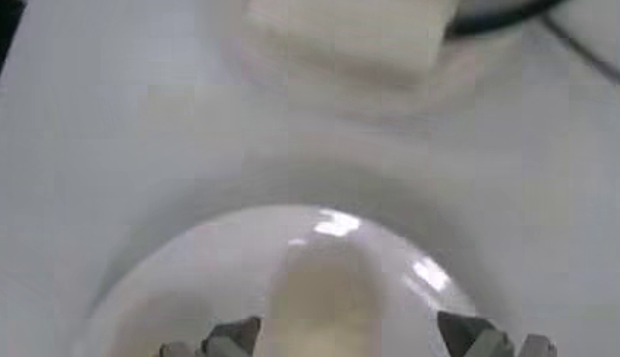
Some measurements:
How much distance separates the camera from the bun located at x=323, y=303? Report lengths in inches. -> ~14 inches
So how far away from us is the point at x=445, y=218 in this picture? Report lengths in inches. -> ~15 inches
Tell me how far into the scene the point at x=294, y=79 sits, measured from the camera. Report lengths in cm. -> ~41 centimetres
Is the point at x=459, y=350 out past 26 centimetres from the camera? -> no
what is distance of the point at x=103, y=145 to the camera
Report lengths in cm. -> ~39 centimetres
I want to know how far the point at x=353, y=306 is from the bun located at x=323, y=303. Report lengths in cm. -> ~2 centimetres
